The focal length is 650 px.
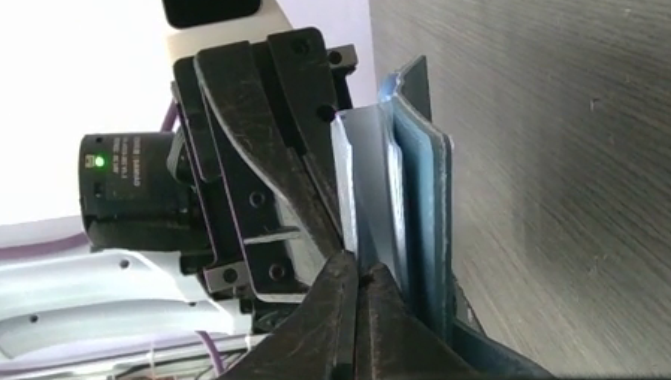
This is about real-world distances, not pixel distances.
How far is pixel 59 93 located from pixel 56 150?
0.222 ft

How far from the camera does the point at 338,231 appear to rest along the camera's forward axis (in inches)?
7.90

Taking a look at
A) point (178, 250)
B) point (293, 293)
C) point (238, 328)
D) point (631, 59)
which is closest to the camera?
point (631, 59)

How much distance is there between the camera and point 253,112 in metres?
0.243

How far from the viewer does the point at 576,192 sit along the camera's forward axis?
22.2 centimetres

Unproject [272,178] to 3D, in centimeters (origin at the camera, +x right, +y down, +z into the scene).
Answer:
(-2.1, -0.4, 22.2)

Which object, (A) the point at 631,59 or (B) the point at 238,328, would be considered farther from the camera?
(B) the point at 238,328

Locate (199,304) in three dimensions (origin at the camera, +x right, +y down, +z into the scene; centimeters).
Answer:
(-9.7, 8.3, 47.1)

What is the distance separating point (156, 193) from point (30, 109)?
50.1 centimetres

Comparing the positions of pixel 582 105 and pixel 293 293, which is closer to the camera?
pixel 582 105

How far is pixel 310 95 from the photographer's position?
249 millimetres

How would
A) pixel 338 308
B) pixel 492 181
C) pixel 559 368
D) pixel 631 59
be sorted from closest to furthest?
pixel 338 308 → pixel 631 59 → pixel 559 368 → pixel 492 181

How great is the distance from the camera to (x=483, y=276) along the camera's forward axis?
1.199 feet

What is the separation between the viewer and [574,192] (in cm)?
22.4

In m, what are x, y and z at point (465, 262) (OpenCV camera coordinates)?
(0.083, 0.046, 0.407)

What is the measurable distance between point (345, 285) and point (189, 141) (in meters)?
0.168

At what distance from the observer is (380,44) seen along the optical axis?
64.5cm

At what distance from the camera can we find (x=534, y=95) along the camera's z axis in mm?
249

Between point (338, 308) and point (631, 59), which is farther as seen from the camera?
point (631, 59)

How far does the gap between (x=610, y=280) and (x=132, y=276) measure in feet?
0.958

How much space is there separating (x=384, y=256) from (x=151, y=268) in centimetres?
27.7

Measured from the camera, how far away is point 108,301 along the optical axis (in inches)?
17.76

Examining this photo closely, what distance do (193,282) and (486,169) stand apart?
18.7cm
